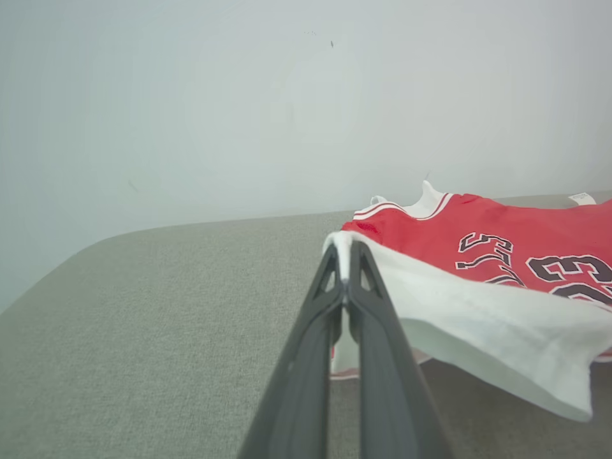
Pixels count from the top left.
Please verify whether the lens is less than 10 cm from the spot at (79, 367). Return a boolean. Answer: false
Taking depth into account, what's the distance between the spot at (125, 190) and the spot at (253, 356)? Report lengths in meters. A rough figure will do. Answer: ~0.56 m
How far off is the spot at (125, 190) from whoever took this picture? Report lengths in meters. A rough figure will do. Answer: ~0.67 m
